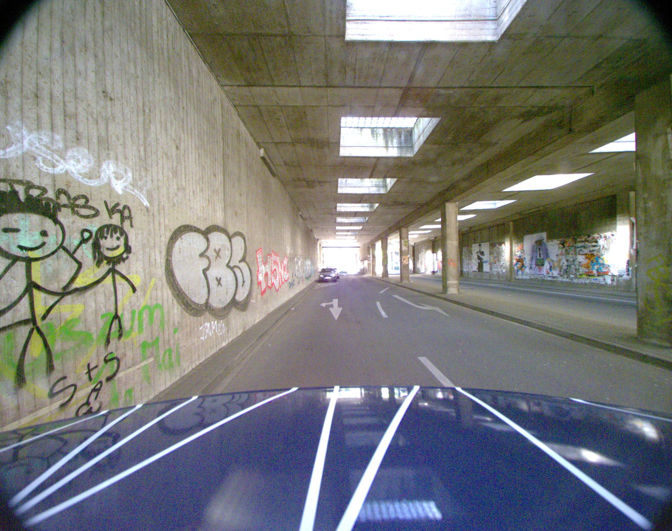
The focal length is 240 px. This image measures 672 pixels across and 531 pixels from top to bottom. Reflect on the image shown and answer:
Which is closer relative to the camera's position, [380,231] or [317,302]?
[317,302]

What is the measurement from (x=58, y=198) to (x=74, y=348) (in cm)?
120

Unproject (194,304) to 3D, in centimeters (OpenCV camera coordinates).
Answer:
(-214, 54, 354)

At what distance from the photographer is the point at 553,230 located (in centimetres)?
1438

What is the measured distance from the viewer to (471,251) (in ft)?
75.8

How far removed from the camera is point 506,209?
1499 cm

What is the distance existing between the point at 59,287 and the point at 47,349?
0.46 metres

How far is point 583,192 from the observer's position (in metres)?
11.5

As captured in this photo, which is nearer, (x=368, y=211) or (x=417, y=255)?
(x=368, y=211)

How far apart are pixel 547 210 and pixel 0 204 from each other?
2020cm

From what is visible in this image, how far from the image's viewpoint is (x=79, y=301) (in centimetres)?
196

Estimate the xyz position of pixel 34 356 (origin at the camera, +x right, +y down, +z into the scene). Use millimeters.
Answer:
(-2133, 623, 1662)

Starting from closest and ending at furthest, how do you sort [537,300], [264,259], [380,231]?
[264,259]
[537,300]
[380,231]

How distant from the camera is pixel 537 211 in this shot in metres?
15.2

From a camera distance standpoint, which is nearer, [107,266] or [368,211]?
[107,266]

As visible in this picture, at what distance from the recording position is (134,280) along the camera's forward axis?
252cm

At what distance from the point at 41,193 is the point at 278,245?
7.25 metres

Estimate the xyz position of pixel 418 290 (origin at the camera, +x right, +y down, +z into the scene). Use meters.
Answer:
(4.57, 1.25, 13.26)

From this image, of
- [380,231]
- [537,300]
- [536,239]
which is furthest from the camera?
[380,231]

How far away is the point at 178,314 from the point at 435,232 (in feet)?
86.7

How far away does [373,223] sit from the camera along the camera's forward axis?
18.6 metres

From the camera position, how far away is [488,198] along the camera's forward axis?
476 inches

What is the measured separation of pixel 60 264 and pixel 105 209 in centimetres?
65
